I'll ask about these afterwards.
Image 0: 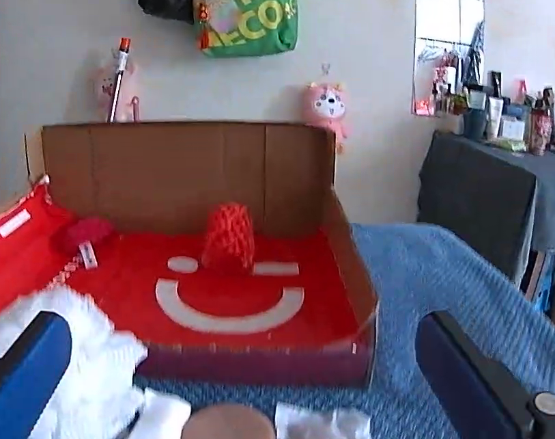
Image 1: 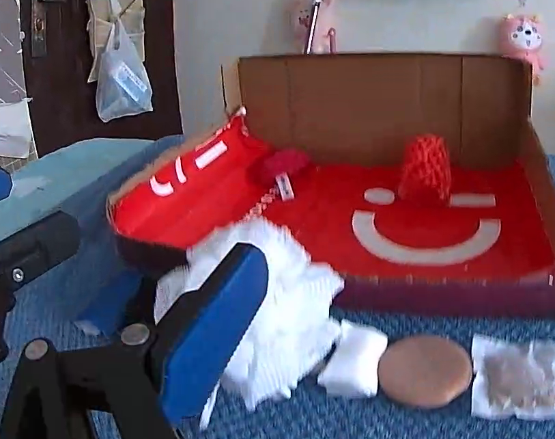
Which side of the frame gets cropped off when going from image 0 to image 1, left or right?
Right
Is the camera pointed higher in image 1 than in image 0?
No
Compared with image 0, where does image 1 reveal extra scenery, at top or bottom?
Bottom
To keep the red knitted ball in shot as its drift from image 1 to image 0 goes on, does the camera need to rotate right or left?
Left
